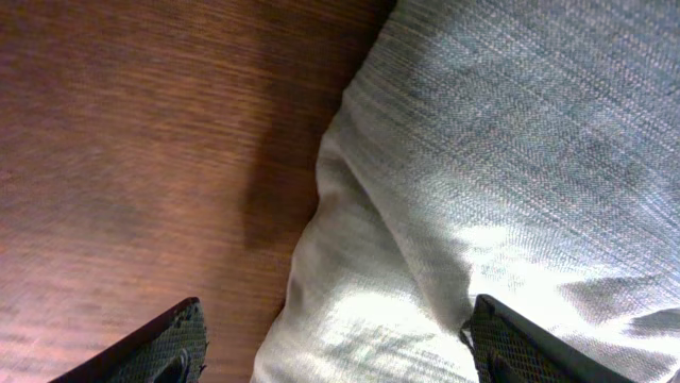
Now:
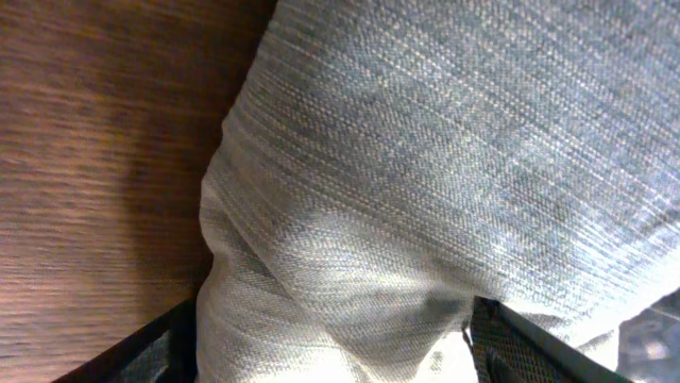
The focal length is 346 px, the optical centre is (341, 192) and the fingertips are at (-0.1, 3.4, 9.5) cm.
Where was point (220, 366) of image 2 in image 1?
[324, 274]
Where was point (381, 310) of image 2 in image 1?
[453, 257]
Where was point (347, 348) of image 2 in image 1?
[423, 278]
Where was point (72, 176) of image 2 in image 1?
[235, 128]
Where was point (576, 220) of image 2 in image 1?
[645, 186]
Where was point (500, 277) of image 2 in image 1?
[573, 234]
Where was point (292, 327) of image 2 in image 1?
[382, 252]
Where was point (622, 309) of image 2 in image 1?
out of view
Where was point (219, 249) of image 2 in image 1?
[330, 188]
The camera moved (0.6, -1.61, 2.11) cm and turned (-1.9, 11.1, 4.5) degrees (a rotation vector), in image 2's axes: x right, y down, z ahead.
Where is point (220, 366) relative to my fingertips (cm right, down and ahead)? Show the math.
Match in image 1: (324, 274)
Lens distortion: small
Without the rotation = (324, 274) rotated by (1.9, -11.1, -4.5) degrees = (262, 268)
Disparity in y = 268 - 366 = -98 px
Pixels from centre = 268 - 192 = 76 px
Depth = (focal length * move down - pixels from centre * move ahead) / disparity = (346 * (-1.61) - 76 * 2.11) / (-98) = (-557.06 - 160.36) / (-98) = -717.42 / (-98) = 7.3 cm
Right of the camera = (x - centre x) * depth / focal length = (220 - 341) * 7.3 / 346 = -2.6 cm
Down from the camera = (y - centre y) * depth / focal length = (366 - 192) * 7.3 / 346 = 3.7 cm
Offset = (right, down, depth) - fingertips = (-2.6, 3.7, 7.3) - (-0.1, 3.4, 9.5) = (-2.5, 0.3, -2.2) cm
If I closed now, would that point be between the fingertips? maybe
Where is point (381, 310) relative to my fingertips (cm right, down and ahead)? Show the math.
Match in image 1: (453, 257)
Lens distortion: small
Without the rotation = (453, 257) rotated by (1.9, -11.1, -4.5) degrees = (386, 237)
Disparity in y = 237 - 310 = -73 px
Pixels from centre = 237 - 192 = 45 px
Depth = (focal length * move down - pixels from centre * move ahead) / disparity = (346 * (-1.61) - 45 * 2.11) / (-73) = (-557.06 - 94.95) / (-73) = -652.01 / (-73) = 8.9 cm
Right of the camera = (x - centre x) * depth / focal length = (381 - 341) * 8.9 / 346 = 1.0 cm
Down from the camera = (y - centre y) * depth / focal length = (310 - 192) * 8.9 / 346 = 3.0 cm
Offset = (right, down, depth) - fingertips = (1.0, 3.0, 8.9) - (-0.1, 3.4, 9.5) = (1.1, -0.4, -0.6) cm
If I closed now, would that point be between the fingertips? yes
